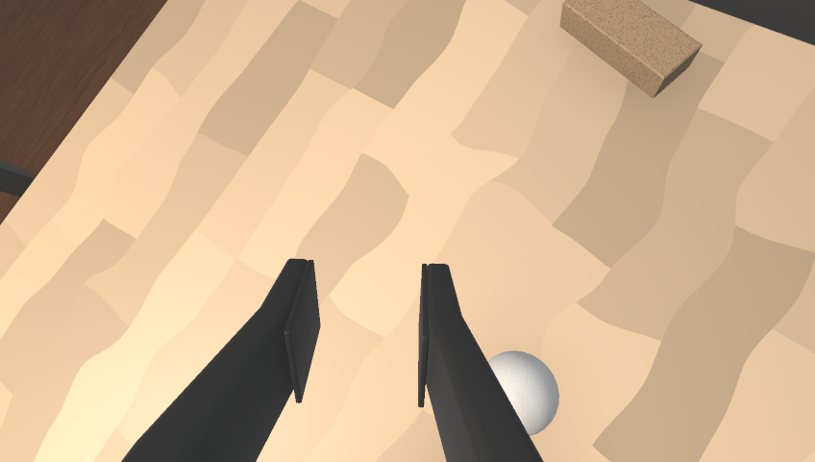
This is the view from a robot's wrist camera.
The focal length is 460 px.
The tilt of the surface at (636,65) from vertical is 1 deg.
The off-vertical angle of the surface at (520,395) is 83 deg.
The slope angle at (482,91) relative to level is 0 deg.
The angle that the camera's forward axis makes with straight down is 19 deg.
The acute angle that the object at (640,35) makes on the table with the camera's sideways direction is 50 deg.
